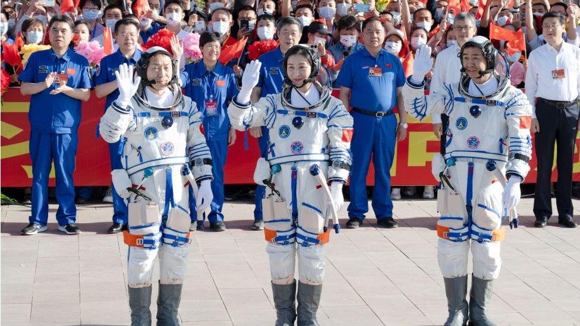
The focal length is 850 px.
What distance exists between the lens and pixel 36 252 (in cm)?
751

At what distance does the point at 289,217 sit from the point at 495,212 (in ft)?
4.43

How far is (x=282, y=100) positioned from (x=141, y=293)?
1.53 metres

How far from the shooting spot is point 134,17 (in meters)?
9.16

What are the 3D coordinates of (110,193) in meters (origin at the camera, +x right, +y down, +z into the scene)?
(-2.04, 0.34, 9.67)

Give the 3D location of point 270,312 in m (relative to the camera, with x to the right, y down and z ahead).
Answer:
(-0.13, 1.04, 5.94)

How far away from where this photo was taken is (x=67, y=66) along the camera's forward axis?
26.6ft

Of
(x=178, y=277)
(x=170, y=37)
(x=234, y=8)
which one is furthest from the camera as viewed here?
(x=234, y=8)

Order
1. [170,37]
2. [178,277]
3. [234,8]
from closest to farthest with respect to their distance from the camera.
1. [178,277]
2. [170,37]
3. [234,8]

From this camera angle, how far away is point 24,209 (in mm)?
9258

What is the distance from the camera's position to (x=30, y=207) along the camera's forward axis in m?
9.40

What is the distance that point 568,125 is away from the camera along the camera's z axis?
28.7 feet

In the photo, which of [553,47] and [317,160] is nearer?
[317,160]

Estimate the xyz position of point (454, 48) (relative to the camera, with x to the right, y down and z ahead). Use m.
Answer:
(1.67, -1.17, 8.69)

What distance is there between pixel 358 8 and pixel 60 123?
4.88 m

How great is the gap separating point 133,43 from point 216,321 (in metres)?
3.49

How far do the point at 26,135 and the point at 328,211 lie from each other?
4980mm

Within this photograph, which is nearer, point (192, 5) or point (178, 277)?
point (178, 277)

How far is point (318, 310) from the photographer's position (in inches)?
236

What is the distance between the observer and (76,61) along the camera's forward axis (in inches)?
322

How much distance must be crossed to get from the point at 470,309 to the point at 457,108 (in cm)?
135

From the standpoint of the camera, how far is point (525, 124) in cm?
561

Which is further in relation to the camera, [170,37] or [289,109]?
[170,37]
